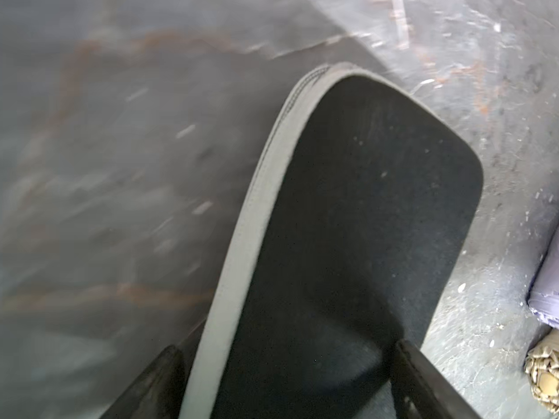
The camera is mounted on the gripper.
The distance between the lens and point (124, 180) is 0.080 metres.
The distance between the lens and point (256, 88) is 0.092 metres.
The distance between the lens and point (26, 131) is 0.067 metres.
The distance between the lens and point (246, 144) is 0.095 metres.
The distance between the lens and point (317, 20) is 0.097 metres.
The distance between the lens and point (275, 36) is 0.091 metres.
